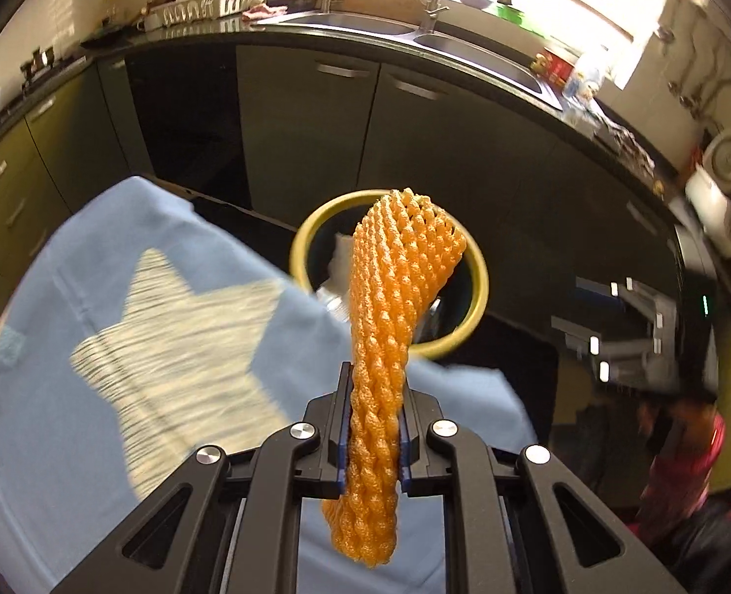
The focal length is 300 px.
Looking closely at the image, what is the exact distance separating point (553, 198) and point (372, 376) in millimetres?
733

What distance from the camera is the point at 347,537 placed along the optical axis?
0.071 m

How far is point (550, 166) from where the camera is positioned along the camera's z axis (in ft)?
1.789

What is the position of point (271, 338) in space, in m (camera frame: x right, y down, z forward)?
(-0.074, 0.033, 0.230)

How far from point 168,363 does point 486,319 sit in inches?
42.63

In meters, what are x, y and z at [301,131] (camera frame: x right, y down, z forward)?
(-0.175, -0.450, 0.726)

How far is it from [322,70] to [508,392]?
706mm

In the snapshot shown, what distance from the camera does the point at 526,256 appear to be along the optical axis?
787 millimetres

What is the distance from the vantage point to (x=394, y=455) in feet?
0.258

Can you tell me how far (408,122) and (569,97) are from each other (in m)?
0.540

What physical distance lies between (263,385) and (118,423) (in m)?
0.135

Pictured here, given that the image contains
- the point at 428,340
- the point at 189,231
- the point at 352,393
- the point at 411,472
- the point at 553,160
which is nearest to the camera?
the point at 411,472

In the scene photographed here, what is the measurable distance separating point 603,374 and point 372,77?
2.203 feet

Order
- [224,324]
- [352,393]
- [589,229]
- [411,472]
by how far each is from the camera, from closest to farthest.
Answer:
[411,472], [352,393], [224,324], [589,229]

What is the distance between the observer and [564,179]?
54.9 cm

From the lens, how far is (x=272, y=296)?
24.8 cm

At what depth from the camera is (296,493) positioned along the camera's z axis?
5.9 cm

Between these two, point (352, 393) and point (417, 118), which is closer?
point (352, 393)

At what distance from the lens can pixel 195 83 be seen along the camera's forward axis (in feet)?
2.139

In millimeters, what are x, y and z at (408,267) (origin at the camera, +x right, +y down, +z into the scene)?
(16, -11, 110)

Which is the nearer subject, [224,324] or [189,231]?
[224,324]

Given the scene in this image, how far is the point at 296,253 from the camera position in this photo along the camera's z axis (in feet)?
1.077

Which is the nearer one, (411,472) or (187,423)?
(411,472)
